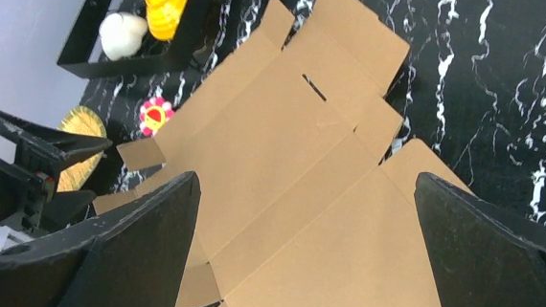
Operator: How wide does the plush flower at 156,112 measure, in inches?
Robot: 2.6 inches wide.
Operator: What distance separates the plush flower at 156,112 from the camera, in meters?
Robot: I'd estimate 0.611 meters.
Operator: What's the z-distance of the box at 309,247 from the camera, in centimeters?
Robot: The depth is 43.3 centimeters.
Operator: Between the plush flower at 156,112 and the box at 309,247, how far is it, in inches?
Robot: The distance is about 13.7 inches.
